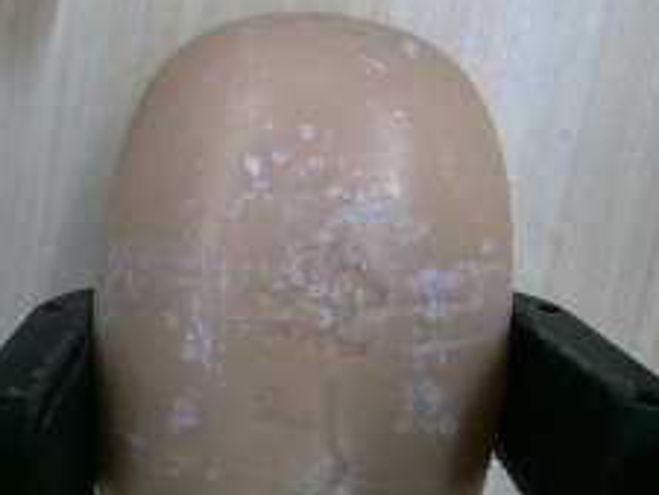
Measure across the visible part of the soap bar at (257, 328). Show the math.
Physical size: about 5.1 cm
Endpoints: (98, 328), (505, 328)
Size in pixels = 505 - 98 = 407 px
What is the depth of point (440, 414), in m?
0.076
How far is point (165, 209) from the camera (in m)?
0.074
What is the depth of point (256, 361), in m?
0.072
